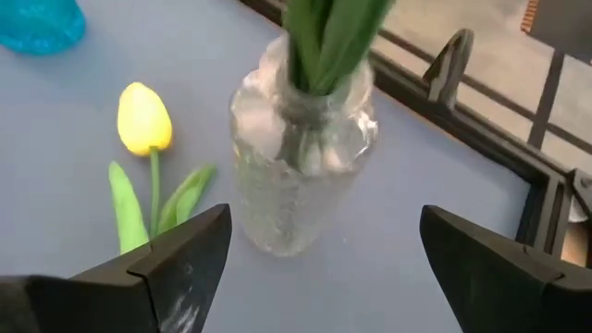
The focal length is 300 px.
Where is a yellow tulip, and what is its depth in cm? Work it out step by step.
Pixel: (144, 126)
Edges: (117, 127), (166, 109)
Size in the image = √((166 - 117)² + (127 - 109)²) = 52 px
Physical size ≈ 3.5 cm
Depth = focal length × physical size / size in the image = 300 × 3.5 / 52 = 20.2 cm
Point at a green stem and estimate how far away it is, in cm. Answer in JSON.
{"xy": [154, 171], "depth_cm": 20.1}
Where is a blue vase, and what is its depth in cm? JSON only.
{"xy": [42, 23], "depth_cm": 22.4}
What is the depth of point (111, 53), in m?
0.264
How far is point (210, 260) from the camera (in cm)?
8.7
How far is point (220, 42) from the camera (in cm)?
29.1
